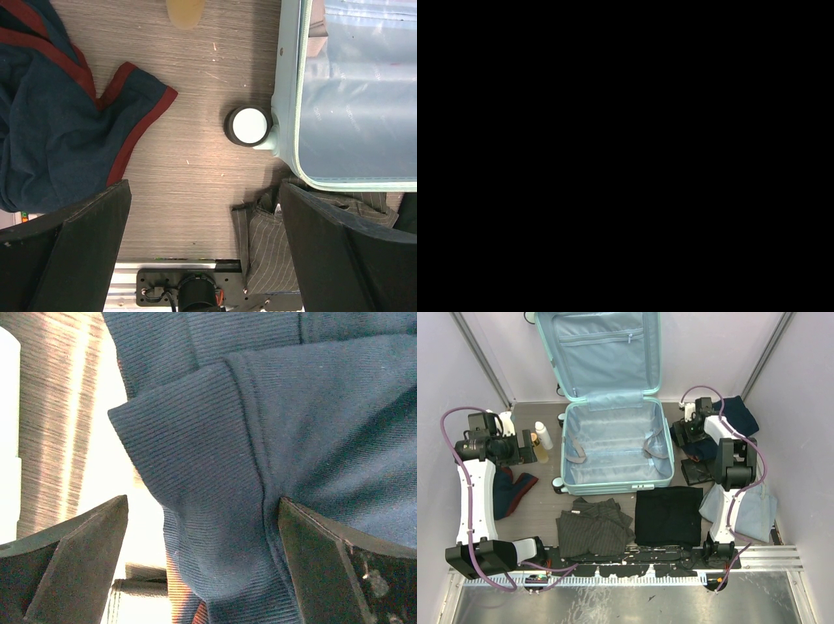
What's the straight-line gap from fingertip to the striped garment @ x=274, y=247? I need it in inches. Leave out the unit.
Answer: 10.9
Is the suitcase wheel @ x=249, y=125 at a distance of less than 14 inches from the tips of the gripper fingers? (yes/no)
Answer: Yes.
